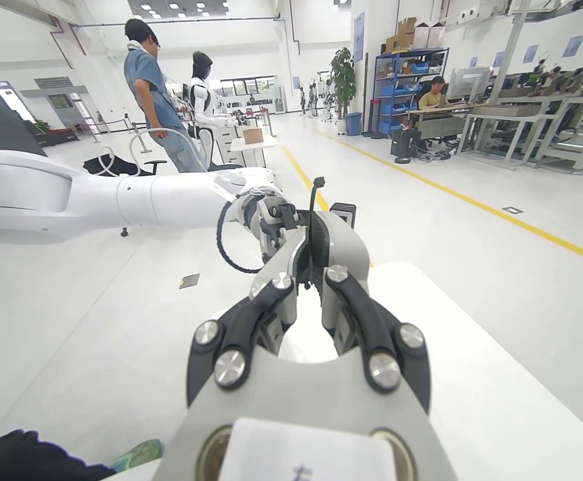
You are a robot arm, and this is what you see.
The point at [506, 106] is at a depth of 282.5 centimeters.
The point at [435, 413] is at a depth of 33.1 centimeters.
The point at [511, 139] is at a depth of 305.5 centimeters.
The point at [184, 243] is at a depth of 200.2 centimeters.
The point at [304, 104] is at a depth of 656.3 centimeters.
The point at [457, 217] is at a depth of 197.1 centimeters.
